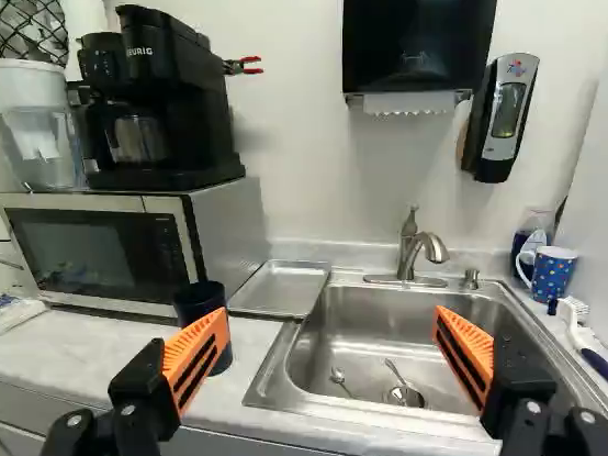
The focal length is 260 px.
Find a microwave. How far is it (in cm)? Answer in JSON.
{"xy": [116, 252], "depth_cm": 56.4}
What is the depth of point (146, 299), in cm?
60.5
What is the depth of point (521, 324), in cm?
62.4
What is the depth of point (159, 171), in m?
0.554
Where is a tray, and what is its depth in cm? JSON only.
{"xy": [282, 290], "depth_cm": 76.4}
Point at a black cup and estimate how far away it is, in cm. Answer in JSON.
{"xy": [210, 290], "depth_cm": 49.9}
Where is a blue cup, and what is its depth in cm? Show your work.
Position in the image: (555, 263)
Opposite edges: (547, 246), (547, 302)
Apparent span = 302 - 246 = 56 px
Physical span: about 15.0 cm
Distance from the camera = focal length * physical span / apparent span = 260 * 15.0 / 56 = 69.6 cm
